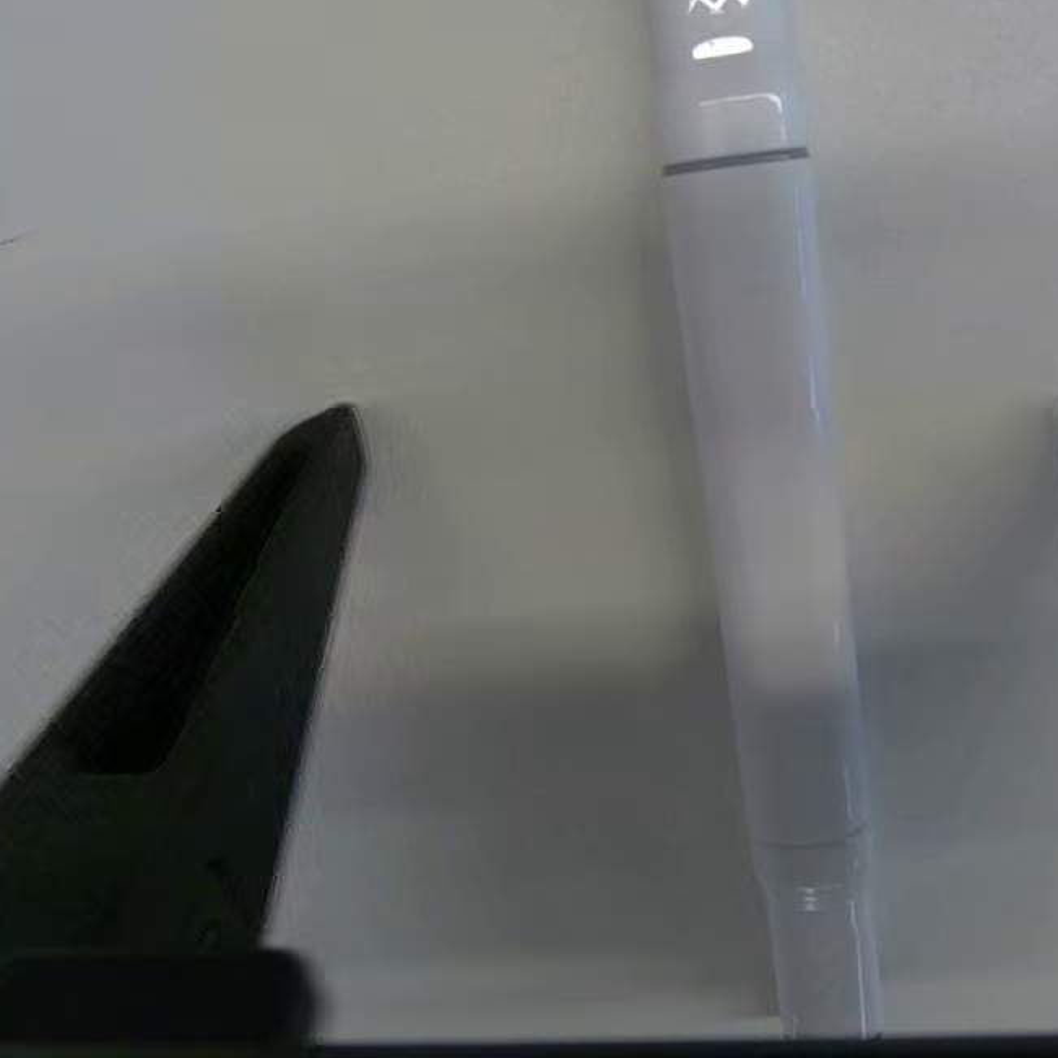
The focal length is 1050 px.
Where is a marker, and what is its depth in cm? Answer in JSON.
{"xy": [735, 231], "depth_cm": 11.9}
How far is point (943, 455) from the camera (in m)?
0.13
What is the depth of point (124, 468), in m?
0.13
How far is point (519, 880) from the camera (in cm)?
14.2
